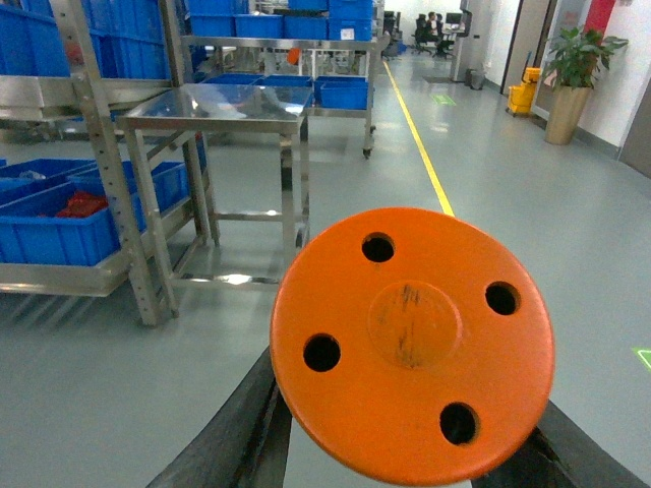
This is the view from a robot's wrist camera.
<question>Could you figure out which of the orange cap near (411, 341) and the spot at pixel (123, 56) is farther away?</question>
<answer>The spot at pixel (123, 56)</answer>
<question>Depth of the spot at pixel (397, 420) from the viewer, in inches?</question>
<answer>2.5in</answer>
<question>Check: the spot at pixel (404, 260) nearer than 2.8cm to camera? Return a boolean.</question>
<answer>False</answer>
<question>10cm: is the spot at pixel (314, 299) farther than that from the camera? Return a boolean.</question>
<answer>False</answer>
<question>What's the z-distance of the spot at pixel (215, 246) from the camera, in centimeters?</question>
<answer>206.3cm</answer>
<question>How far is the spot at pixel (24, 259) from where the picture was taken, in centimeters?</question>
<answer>125.1cm</answer>
